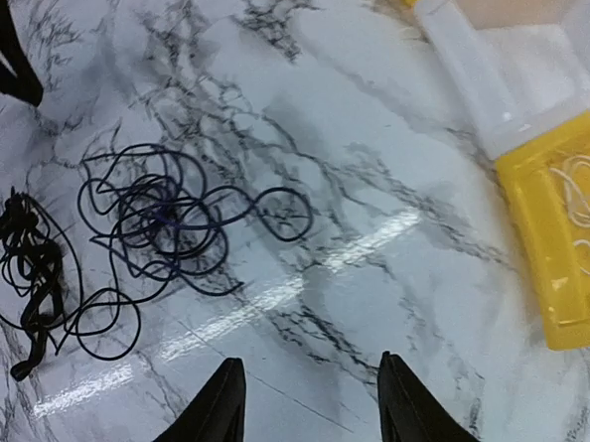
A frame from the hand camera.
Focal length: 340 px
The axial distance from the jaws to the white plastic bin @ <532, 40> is 8.0 in.
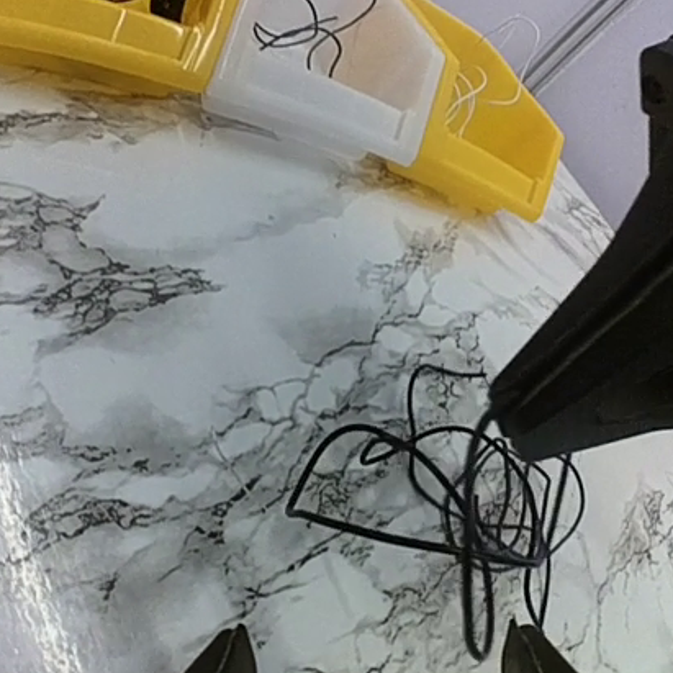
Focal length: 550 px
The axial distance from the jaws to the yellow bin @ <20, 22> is 5.3 in.
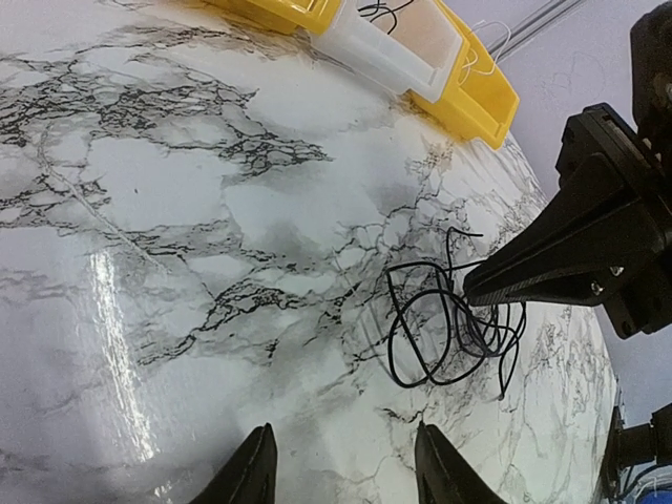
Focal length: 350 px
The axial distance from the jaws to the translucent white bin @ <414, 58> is 9.0 in.
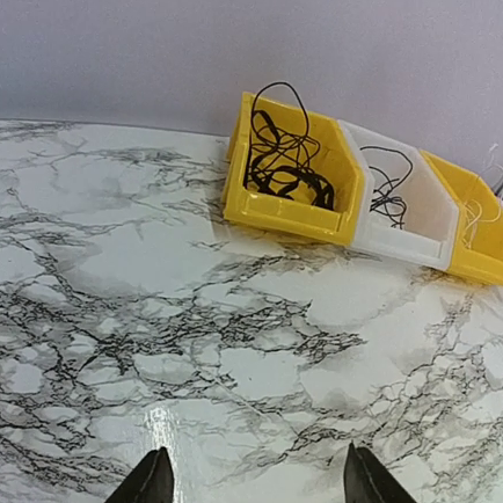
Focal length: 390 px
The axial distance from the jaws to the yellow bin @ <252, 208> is 10.4 in.
